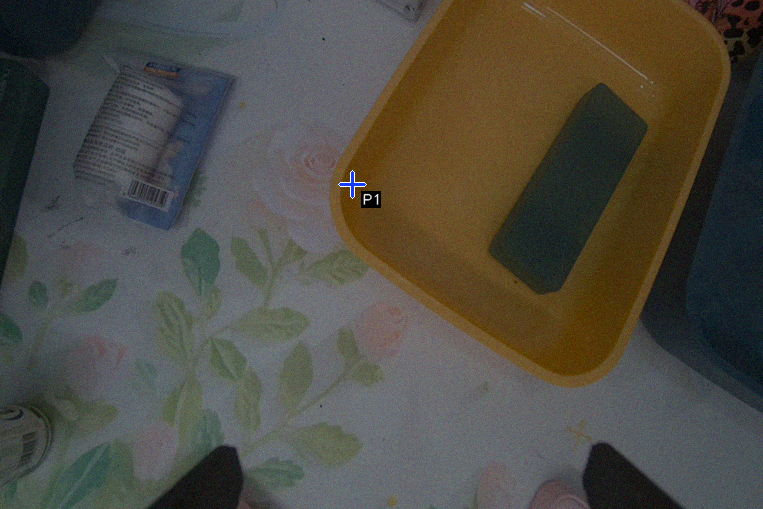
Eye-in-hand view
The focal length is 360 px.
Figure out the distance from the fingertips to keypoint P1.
Around 21.4 cm to keypoint P1.
